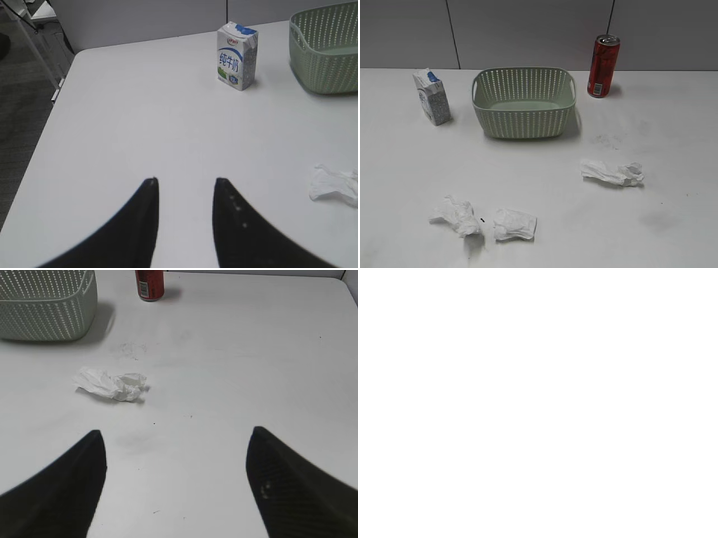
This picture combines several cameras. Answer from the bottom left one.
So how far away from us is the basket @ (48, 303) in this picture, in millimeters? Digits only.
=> 406
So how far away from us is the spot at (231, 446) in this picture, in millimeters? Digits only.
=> 347
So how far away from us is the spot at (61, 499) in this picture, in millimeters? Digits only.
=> 78
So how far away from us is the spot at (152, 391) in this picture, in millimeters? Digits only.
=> 408
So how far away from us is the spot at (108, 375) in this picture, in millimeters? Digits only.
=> 424
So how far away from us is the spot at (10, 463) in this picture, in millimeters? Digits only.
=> 341
